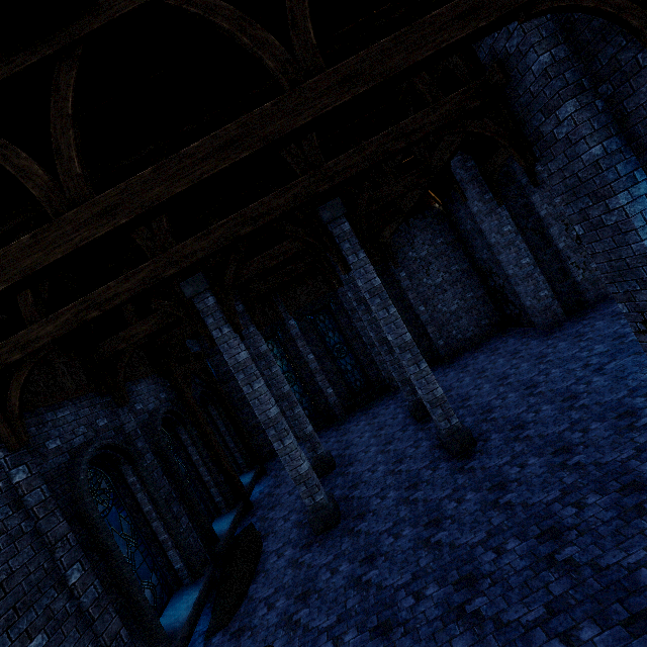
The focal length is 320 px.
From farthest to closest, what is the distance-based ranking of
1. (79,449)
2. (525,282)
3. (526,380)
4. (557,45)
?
(525,282) > (526,380) > (79,449) > (557,45)

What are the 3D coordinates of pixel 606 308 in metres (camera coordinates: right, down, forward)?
(10.55, -0.55, 12.08)

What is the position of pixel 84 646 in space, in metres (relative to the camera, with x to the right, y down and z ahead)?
(-3.83, 5.17, 5.18)

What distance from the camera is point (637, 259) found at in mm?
4938

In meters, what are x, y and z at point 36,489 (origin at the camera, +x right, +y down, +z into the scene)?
(-5.01, 2.91, 5.65)

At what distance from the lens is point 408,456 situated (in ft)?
31.2

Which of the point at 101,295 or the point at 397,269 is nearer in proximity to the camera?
the point at 101,295

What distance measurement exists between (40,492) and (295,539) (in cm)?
578

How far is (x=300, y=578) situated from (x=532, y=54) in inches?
412

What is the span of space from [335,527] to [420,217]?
550 inches

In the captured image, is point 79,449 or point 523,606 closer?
point 523,606

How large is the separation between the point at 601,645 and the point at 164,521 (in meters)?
8.31

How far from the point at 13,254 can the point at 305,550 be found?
26.9ft

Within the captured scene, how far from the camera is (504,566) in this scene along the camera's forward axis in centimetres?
496

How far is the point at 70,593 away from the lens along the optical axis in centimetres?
537

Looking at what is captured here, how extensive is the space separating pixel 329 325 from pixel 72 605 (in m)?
13.0

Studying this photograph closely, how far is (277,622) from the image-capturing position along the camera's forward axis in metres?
6.25

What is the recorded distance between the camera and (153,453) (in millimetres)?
8977

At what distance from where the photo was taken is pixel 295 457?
324 inches

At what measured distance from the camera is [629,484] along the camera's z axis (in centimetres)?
516

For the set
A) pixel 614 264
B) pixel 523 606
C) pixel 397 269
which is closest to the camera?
pixel 523 606

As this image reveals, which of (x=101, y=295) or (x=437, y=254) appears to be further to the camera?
(x=437, y=254)

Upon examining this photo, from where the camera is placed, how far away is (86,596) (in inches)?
217
